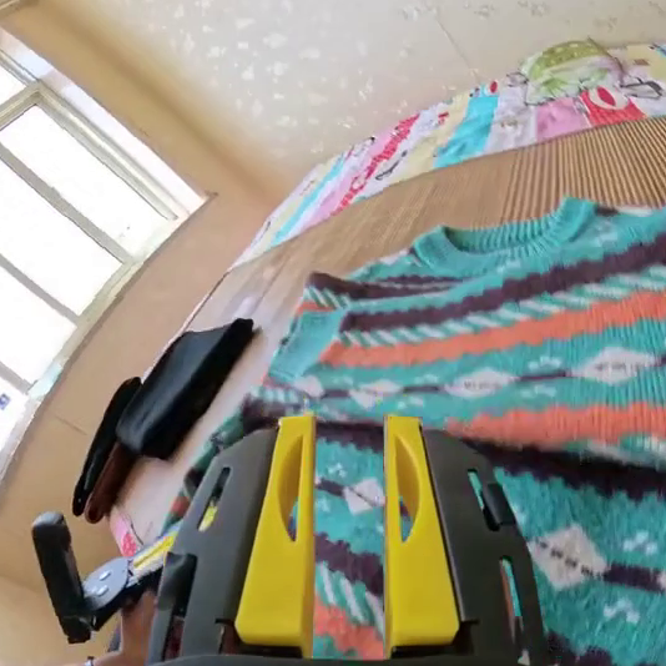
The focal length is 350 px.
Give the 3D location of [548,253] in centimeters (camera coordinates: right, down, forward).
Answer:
(18.5, -7.9, 27.9)

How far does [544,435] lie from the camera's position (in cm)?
16.6

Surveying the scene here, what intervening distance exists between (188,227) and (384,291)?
1707 millimetres

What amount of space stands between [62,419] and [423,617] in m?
1.751

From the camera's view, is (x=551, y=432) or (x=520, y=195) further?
(x=520, y=195)

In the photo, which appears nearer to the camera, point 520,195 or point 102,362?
point 520,195

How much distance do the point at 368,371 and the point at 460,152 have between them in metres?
0.683

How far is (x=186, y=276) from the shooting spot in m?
1.747

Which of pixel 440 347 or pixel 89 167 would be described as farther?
pixel 89 167

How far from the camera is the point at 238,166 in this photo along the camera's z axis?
2061mm

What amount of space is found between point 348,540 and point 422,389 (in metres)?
0.126

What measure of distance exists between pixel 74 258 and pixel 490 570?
2.169m

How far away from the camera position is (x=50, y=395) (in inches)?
49.87

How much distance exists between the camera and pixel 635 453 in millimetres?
126

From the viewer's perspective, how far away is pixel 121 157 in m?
1.817

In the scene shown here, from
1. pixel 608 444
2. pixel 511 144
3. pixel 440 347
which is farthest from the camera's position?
pixel 511 144

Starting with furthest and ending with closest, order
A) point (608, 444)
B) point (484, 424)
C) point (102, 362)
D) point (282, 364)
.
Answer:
point (102, 362)
point (282, 364)
point (484, 424)
point (608, 444)

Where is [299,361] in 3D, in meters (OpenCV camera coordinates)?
(-0.038, 0.031, 0.403)

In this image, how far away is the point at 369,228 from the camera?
70.8cm

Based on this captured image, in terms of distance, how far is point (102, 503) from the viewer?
0.653 meters

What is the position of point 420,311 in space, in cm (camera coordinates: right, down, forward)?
(8.8, -2.4, 35.2)

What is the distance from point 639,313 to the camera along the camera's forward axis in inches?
6.97

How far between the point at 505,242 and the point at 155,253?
174.3cm
